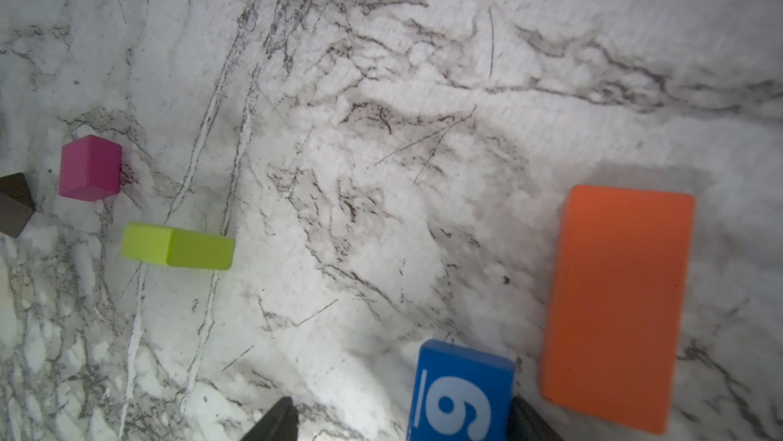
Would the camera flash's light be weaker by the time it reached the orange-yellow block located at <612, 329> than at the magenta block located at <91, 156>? no
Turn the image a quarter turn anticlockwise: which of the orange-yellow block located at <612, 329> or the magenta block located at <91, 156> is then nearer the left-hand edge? the magenta block
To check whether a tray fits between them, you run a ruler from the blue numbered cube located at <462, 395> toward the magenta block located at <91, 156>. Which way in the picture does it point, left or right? left
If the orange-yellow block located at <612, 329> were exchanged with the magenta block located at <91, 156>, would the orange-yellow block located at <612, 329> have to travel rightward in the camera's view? no
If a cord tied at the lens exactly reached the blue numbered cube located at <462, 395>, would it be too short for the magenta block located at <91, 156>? yes
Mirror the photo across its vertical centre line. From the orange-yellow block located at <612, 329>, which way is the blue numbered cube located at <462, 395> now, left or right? right
